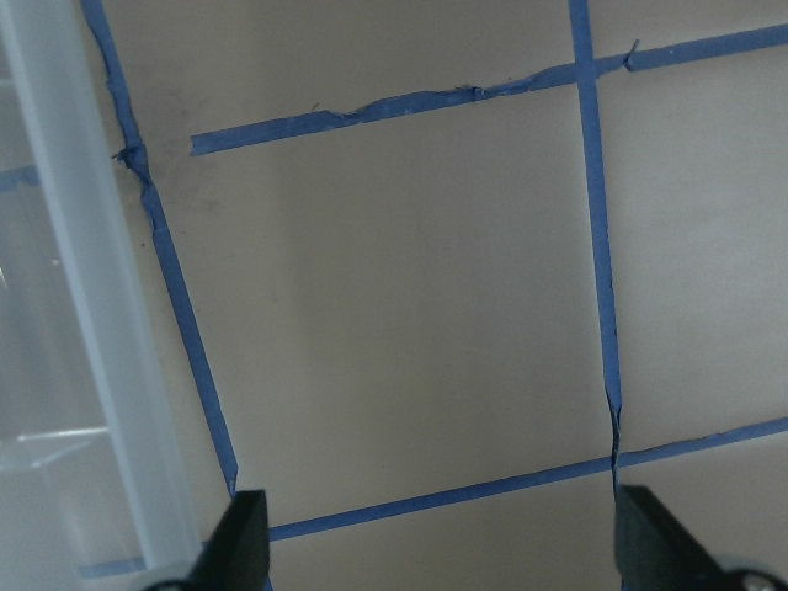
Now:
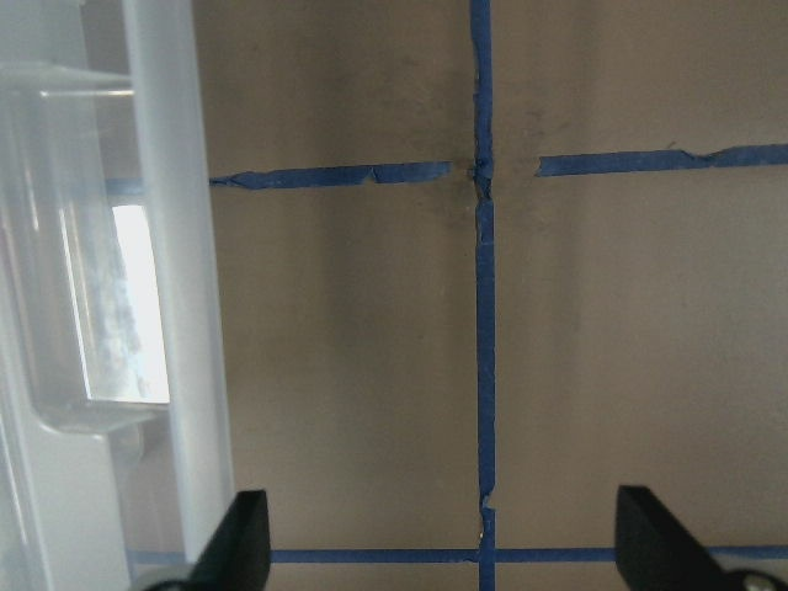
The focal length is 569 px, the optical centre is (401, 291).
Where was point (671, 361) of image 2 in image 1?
[373, 317]
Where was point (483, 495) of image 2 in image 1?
[228, 479]
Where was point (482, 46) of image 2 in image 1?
[101, 32]
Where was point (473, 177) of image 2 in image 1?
[129, 165]
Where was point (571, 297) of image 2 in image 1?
[260, 270]
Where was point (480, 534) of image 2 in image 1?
hidden
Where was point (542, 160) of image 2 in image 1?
[193, 139]
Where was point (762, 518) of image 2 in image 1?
[501, 452]
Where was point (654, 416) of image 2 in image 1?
[372, 373]
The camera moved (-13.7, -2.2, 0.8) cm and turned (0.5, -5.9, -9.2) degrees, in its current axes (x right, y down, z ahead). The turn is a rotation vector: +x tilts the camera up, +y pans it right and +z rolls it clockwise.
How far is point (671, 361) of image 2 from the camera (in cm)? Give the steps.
Match in image 1: (373, 317)
Lens distortion: small
Without the rotation = (373, 317) rotated by (-0.5, 5.9, 9.2) degrees = (427, 322)
Disparity in x = 427 - 671 = -244 px
Pixels from centre = 427 - 401 = 26 px
Depth = (focal length * move right - pixels from centre * move ahead) / disparity = (569 * (-13.7) - 26 * 0.8) / (-244) = (-7795.3 - 20.8) / (-244) = -7816.1 / (-244) = 32.0 cm
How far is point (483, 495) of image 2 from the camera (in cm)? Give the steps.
Match in image 1: (228, 479)
Lens distortion: small
Without the rotation = (228, 479) rotated by (-0.5, 5.9, 9.2) degrees = (262, 454)
Disparity in x = 262 - 483 = -221 px
Pixels from centre = 262 - 401 = -139 px
Depth = (focal length * move right - pixels from centre * move ahead) / disparity = (569 * (-13.7) - (-139) * 0.8) / (-221) = (-7795.3 - (-111.2)) / (-221) = -7684.1 / (-221) = 34.8 cm
